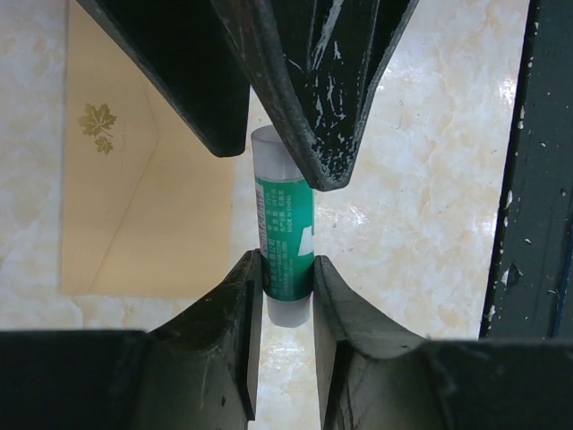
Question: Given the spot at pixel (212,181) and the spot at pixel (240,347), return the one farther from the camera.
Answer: the spot at pixel (212,181)

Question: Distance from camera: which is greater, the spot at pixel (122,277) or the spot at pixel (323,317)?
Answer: the spot at pixel (122,277)

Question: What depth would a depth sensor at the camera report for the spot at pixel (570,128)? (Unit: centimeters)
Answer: 30.6 centimetres

